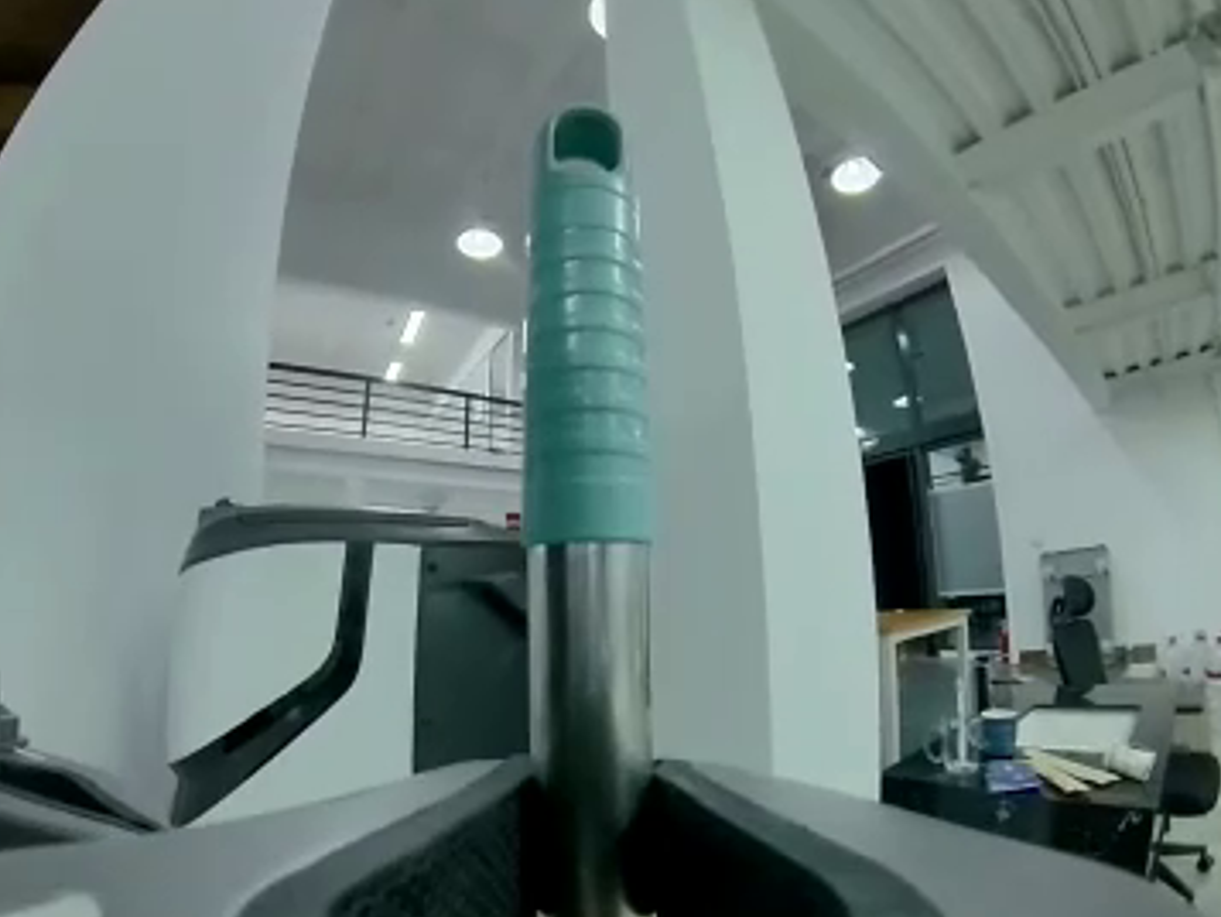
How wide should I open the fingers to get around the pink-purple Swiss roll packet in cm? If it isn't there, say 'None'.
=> None
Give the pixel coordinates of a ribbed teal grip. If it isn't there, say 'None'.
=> (x=586, y=319)
